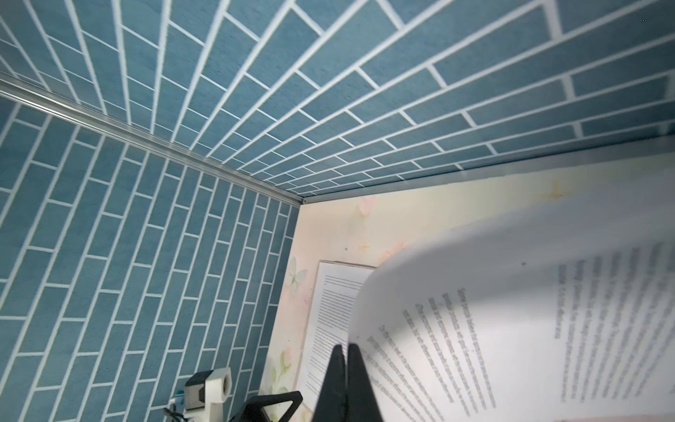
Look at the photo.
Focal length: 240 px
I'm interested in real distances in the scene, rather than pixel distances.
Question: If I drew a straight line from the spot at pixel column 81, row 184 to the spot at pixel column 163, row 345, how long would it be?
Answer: 39.4 centimetres or so.

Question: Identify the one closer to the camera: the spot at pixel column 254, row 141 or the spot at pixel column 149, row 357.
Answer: The spot at pixel column 254, row 141 is nearer the lens.

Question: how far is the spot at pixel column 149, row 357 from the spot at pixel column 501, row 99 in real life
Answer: About 85.1 centimetres apart.

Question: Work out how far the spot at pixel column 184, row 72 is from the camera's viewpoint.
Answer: I'd say 32.3 centimetres.

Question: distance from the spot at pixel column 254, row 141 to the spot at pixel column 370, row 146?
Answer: Close to 24.1 centimetres.

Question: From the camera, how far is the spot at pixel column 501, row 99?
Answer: Close to 26.3 centimetres.

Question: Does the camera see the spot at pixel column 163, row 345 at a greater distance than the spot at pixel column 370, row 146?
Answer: Yes.

